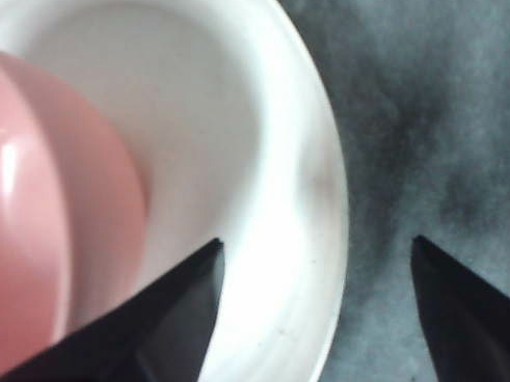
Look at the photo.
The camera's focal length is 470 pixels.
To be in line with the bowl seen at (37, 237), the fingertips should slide 11 centimeters left.
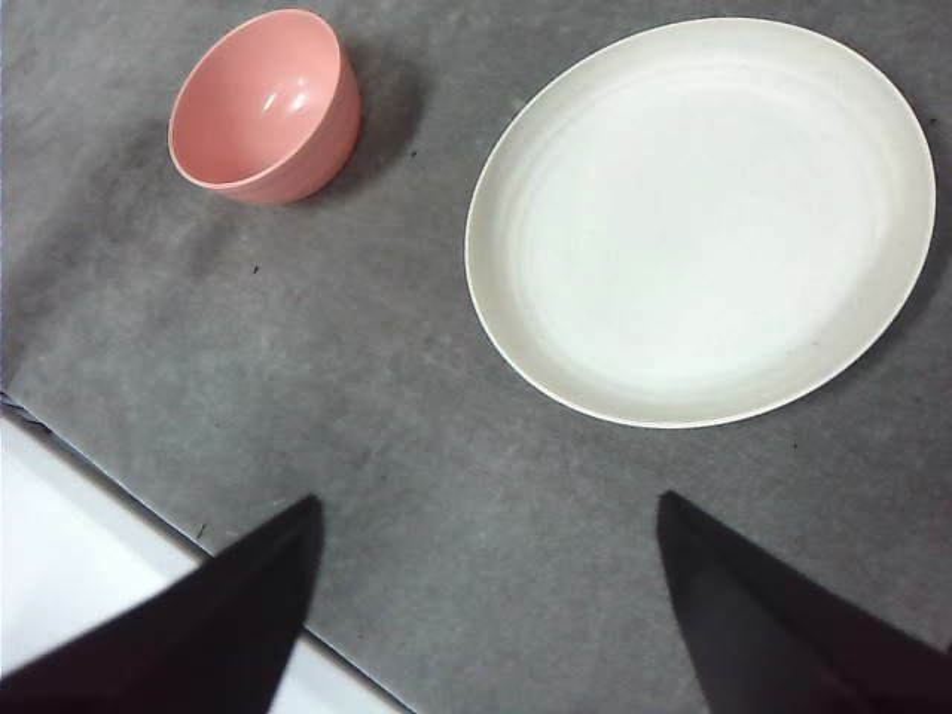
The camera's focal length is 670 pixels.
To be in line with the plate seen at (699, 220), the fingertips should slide 10 centimeters right.
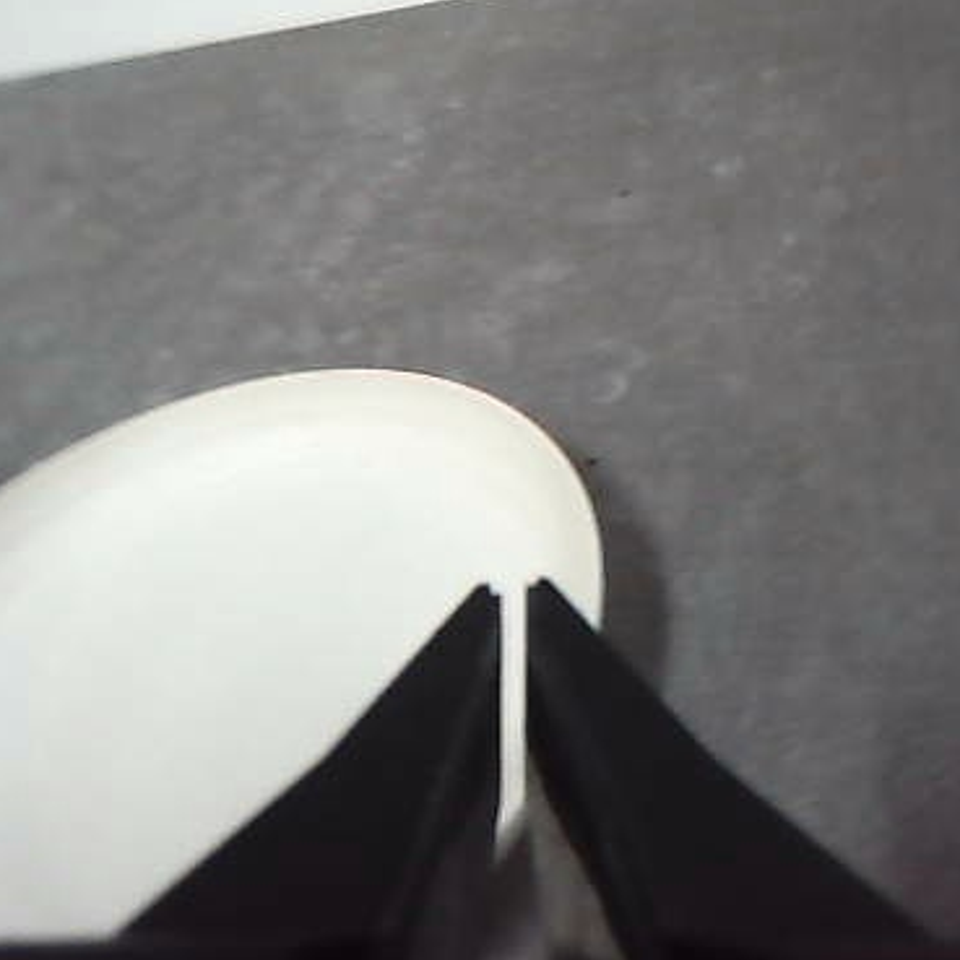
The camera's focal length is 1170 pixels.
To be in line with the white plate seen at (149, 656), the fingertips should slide 9 centimeters left.
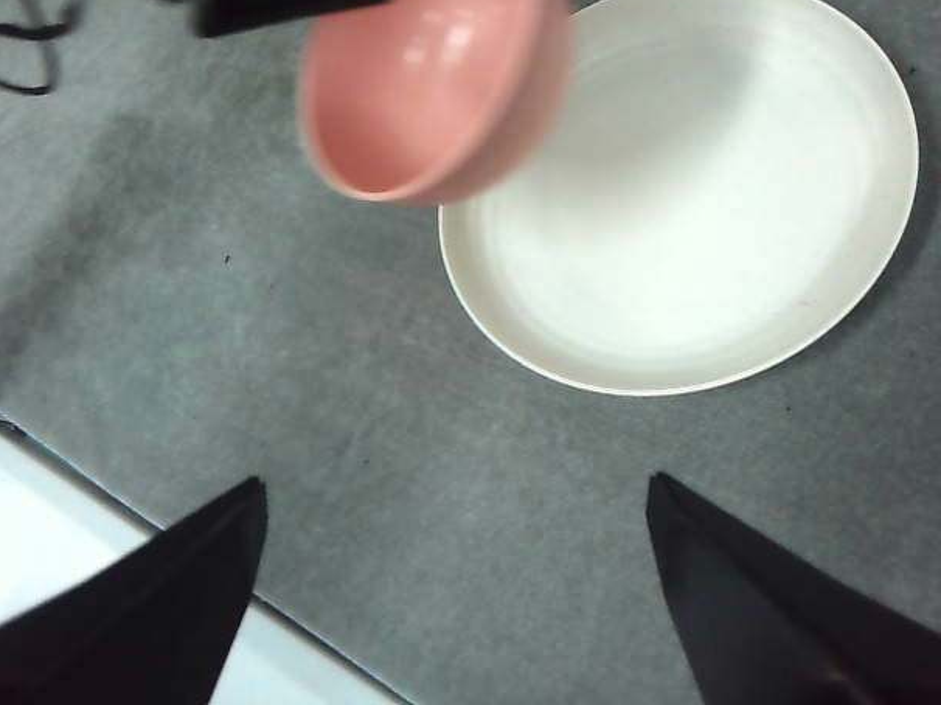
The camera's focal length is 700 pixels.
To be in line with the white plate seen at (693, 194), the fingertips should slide 11 centimeters right.
